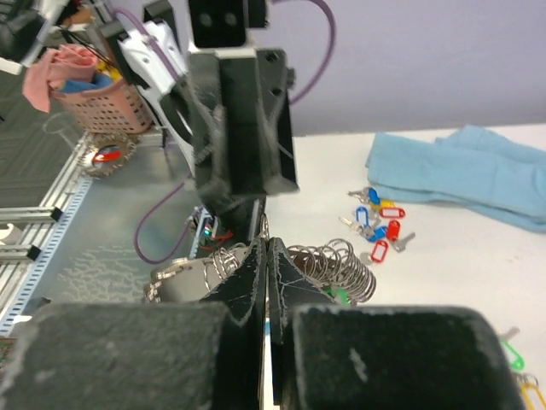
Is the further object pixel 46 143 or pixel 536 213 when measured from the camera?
pixel 46 143

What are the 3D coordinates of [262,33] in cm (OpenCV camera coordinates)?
(-2.2, -35.9, 69.1)

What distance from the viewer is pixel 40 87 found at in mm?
836

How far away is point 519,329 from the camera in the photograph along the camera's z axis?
0.500 meters

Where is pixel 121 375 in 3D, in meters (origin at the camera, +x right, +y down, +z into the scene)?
(-0.014, 0.016, 0.030)

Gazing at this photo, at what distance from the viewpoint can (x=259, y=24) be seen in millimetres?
246

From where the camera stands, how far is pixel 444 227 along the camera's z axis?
62.0 centimetres

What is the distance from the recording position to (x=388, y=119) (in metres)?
0.830

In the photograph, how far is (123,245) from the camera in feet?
2.386

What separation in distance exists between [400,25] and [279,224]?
46.0 centimetres

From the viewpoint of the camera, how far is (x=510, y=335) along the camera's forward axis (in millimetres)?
498

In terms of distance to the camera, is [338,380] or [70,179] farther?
[70,179]

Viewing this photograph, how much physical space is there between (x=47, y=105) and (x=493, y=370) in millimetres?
1063

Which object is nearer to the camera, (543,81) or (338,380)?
(338,380)

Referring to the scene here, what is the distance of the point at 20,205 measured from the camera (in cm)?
200.6

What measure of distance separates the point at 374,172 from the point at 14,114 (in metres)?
3.170

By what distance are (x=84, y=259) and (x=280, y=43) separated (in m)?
0.630
